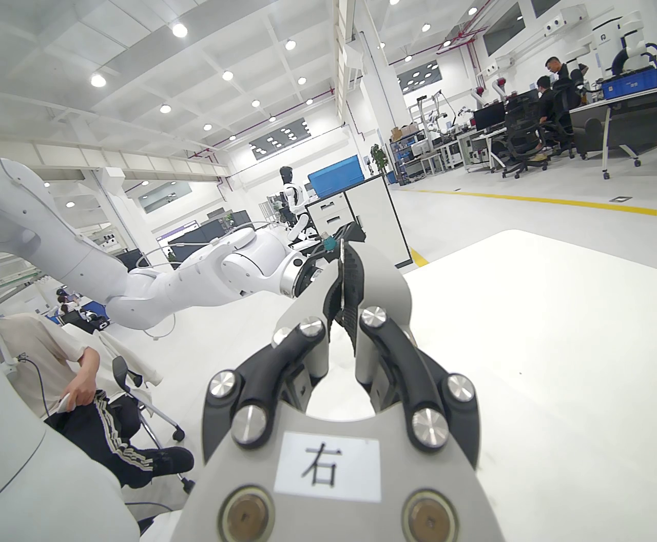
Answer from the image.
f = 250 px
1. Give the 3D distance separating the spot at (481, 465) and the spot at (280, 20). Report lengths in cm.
Estimated: 529.5 cm.
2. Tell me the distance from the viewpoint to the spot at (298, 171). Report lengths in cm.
623.8 cm or so.
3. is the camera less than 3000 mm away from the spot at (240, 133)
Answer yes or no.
no
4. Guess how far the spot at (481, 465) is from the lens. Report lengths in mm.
It's roughly 196 mm from the lens.
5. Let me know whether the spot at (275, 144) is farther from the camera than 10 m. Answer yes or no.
no
